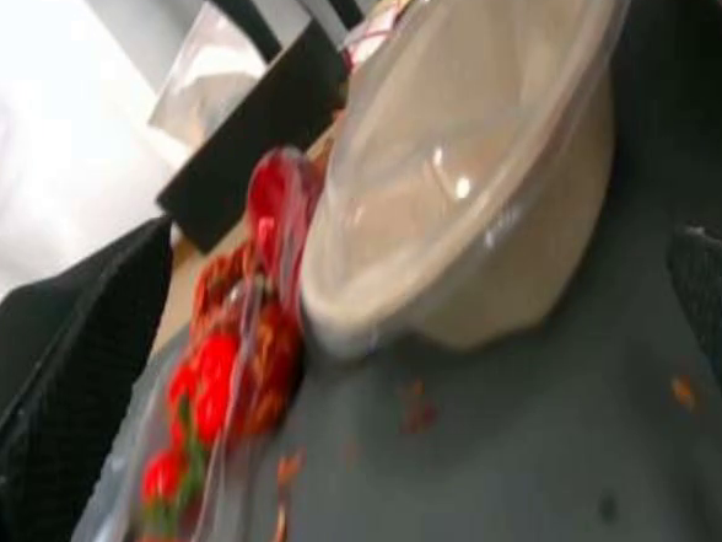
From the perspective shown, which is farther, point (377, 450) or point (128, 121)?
point (128, 121)

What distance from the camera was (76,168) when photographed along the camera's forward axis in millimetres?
780

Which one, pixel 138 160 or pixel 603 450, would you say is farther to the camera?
pixel 138 160

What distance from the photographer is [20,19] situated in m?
0.737

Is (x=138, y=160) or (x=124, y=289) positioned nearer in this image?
(x=124, y=289)

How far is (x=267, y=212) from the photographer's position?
420 millimetres

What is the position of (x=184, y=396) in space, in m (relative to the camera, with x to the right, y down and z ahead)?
(-0.114, 0.060, 0.396)

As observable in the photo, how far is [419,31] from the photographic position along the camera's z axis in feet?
1.021

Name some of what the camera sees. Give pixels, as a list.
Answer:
- beige bowl [481, 196]

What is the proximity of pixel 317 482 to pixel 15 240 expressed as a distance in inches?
30.29

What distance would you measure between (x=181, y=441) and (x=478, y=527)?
22.4cm

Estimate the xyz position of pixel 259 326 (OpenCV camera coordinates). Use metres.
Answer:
(-0.064, 0.026, 0.388)

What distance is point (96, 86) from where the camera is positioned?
72.3 centimetres

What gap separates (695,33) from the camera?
282 millimetres

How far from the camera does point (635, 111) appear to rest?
285mm

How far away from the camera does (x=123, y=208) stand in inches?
31.83

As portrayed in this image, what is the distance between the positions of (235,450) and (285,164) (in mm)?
156

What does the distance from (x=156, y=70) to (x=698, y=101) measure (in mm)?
703
